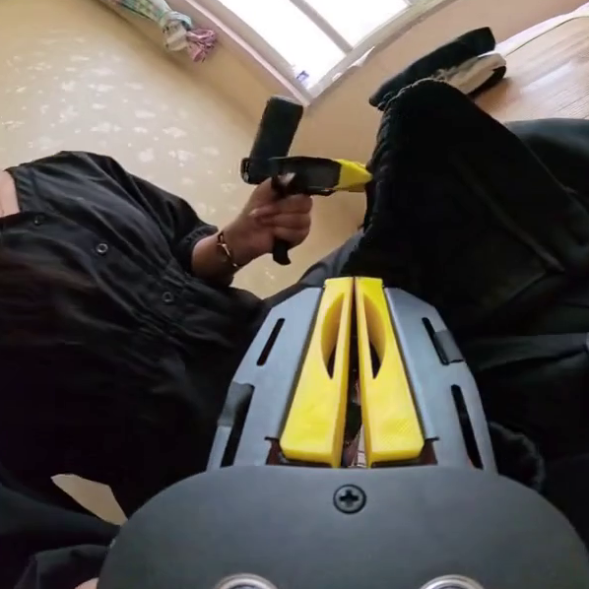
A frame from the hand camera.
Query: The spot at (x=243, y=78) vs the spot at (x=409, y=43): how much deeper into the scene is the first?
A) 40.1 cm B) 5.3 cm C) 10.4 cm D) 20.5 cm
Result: A)
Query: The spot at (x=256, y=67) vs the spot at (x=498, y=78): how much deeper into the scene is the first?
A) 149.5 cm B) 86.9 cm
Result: B)
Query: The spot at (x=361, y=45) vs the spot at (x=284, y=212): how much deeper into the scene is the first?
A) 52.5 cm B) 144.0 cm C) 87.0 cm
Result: C)
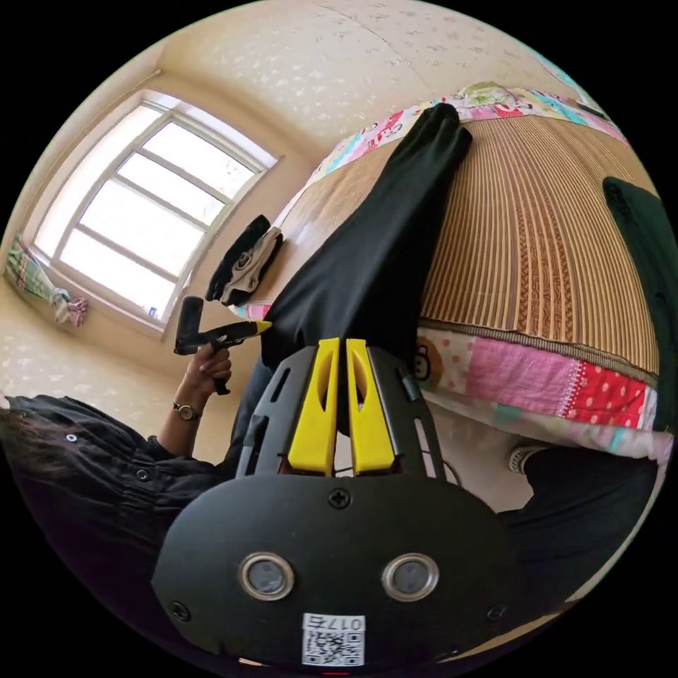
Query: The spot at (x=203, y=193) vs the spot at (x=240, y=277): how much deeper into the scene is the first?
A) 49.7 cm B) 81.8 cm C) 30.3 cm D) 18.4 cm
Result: A)
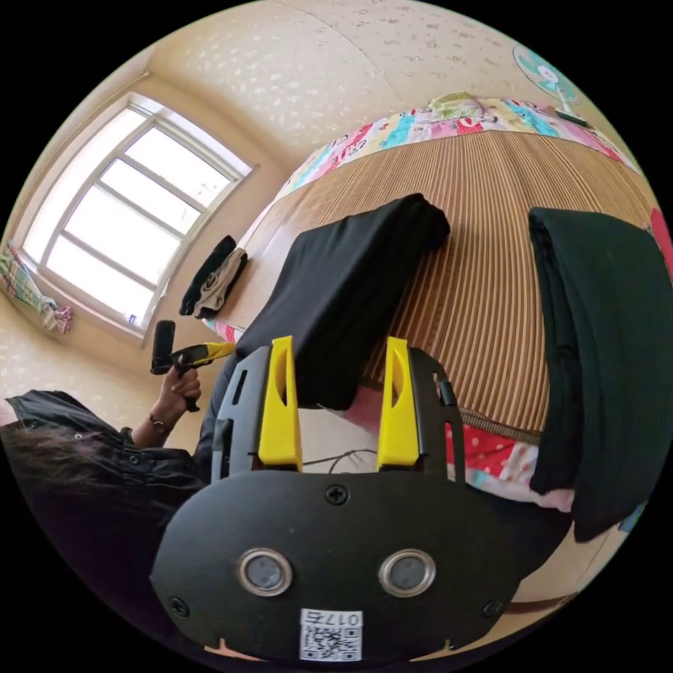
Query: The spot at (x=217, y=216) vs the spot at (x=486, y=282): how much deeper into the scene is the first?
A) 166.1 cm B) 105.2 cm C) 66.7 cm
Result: B)
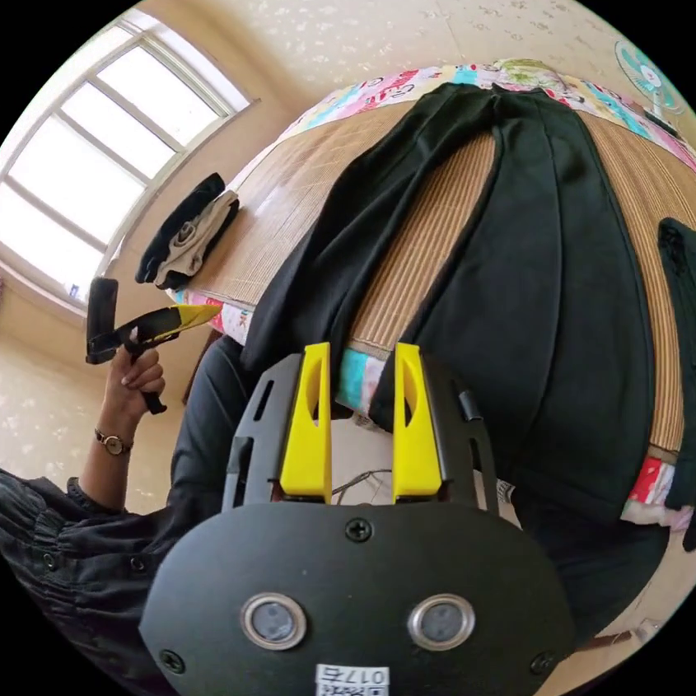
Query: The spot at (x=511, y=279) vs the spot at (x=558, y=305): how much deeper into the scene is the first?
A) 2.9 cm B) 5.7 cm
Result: A)
